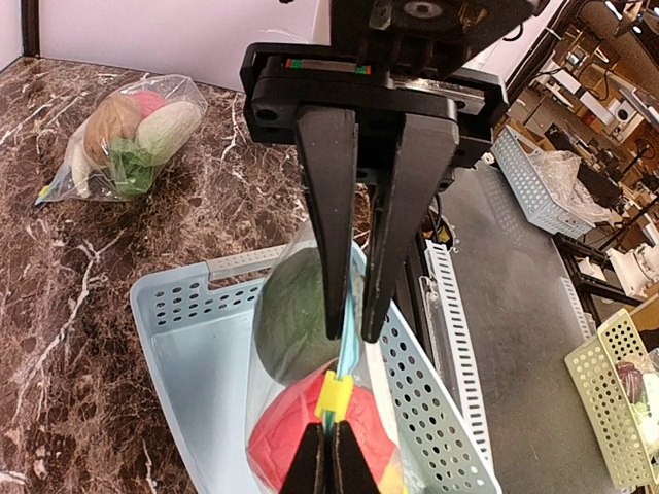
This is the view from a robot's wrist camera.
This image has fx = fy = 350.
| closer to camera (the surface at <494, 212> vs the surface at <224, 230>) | the surface at <224, 230> |
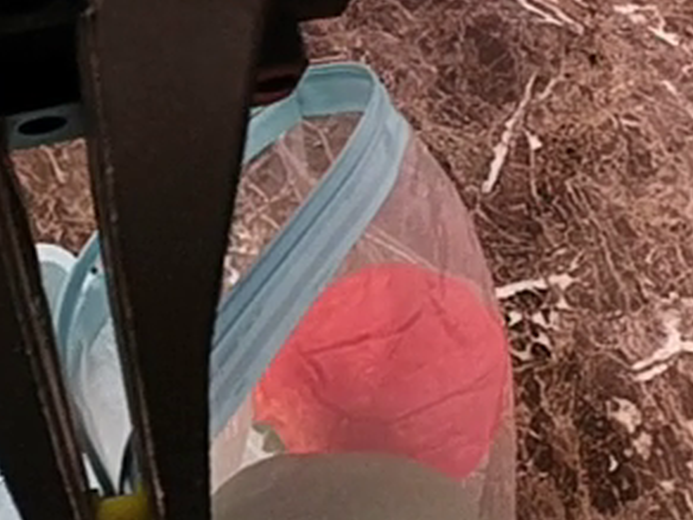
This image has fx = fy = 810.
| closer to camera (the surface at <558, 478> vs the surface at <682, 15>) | the surface at <558, 478> |
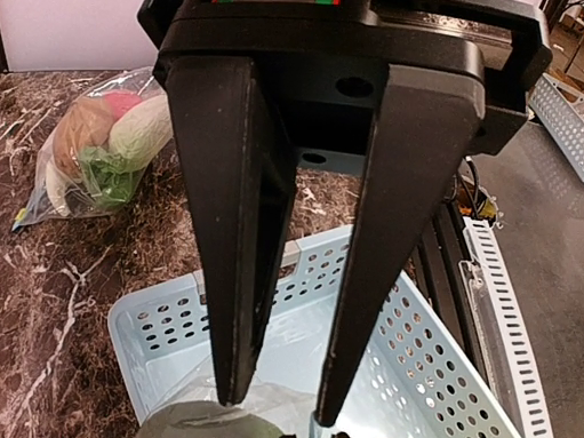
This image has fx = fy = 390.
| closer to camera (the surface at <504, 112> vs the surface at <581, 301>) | the surface at <504, 112> |
